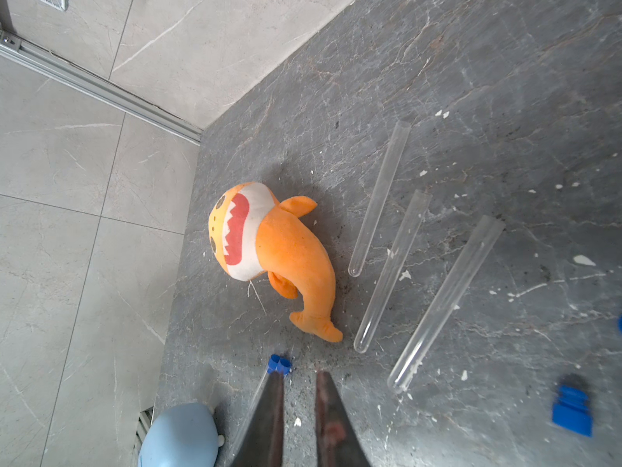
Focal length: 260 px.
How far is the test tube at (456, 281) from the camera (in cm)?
20.1
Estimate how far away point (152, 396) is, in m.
0.665
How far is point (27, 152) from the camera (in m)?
0.545
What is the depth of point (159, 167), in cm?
71.0
